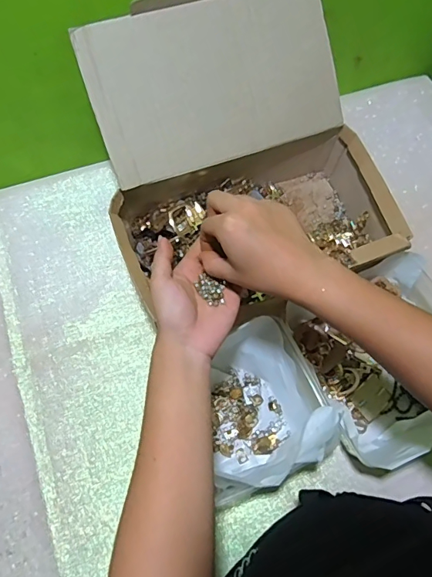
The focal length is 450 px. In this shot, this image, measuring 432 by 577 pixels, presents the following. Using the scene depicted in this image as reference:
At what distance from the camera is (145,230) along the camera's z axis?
0.633 m

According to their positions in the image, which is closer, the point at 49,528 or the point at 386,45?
the point at 49,528

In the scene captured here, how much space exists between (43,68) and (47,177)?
0.636 ft

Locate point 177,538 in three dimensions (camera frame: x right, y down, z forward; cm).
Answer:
(-2.7, 17.3, 32.2)

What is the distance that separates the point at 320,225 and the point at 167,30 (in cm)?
33.2

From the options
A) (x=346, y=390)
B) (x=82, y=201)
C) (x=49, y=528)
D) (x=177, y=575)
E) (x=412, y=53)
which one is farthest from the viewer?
(x=412, y=53)

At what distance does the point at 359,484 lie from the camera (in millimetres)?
523

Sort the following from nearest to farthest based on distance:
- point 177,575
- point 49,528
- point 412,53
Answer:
1. point 177,575
2. point 49,528
3. point 412,53

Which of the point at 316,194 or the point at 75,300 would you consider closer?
the point at 75,300

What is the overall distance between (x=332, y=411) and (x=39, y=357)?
14.21 inches

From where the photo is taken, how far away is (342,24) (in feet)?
2.065

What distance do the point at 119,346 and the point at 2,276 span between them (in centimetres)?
19.8

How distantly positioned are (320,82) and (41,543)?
0.639m

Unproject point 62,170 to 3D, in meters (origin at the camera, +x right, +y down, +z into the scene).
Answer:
(-0.232, -0.179, 0.668)

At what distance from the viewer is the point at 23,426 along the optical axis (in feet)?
1.769

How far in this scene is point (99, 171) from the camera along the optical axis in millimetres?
682

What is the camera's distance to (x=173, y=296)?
1.258 feet

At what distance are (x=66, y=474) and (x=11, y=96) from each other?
0.460 metres

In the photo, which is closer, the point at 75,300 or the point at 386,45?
the point at 75,300

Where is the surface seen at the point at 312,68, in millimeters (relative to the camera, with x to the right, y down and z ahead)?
(126, -289, 571)

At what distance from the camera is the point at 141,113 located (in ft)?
1.776

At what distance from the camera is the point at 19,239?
64.6 cm

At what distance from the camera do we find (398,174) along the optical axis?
27.04 inches
